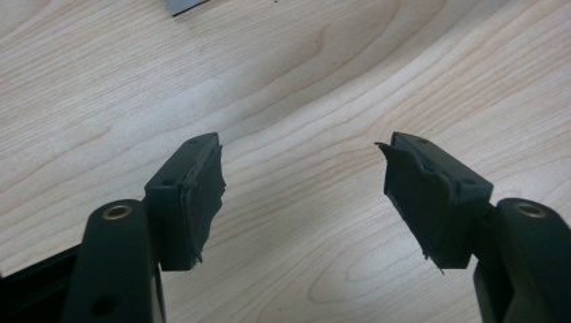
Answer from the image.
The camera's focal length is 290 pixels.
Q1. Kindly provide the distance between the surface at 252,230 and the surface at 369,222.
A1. Approx. 62 mm.

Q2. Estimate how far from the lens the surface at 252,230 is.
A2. Approx. 153 mm.

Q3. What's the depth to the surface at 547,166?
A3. Approx. 159 mm.

